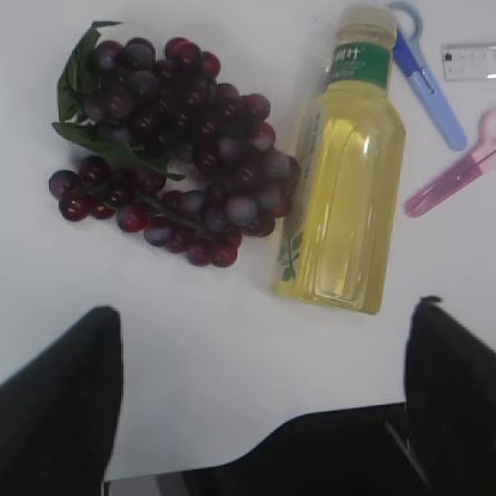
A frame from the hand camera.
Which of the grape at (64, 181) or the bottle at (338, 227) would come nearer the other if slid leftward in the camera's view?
the bottle
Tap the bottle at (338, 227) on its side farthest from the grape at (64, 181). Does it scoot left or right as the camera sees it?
left
